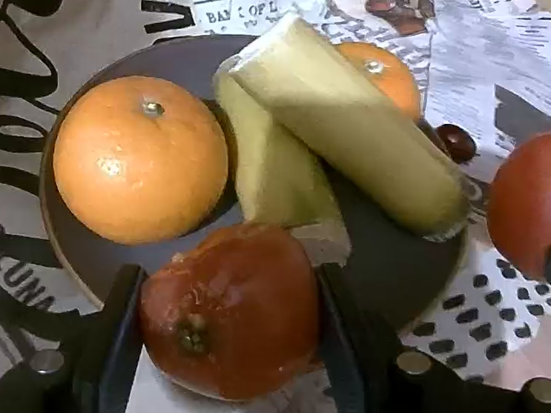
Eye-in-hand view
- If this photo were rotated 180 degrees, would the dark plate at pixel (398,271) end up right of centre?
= no
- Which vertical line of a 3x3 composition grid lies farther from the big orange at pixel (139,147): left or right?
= right
